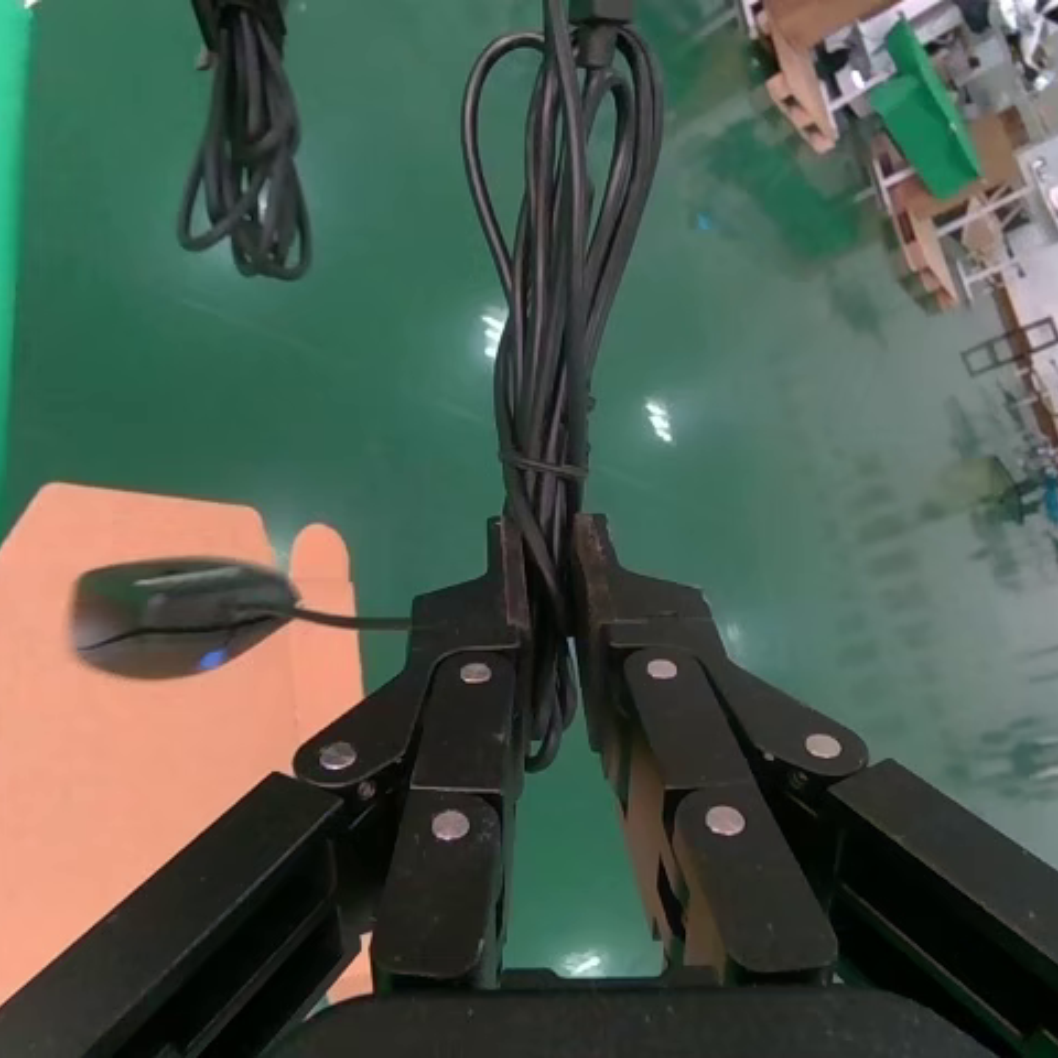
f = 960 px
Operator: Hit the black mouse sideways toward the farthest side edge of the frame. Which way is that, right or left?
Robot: right
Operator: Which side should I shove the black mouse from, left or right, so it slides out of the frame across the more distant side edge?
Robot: left
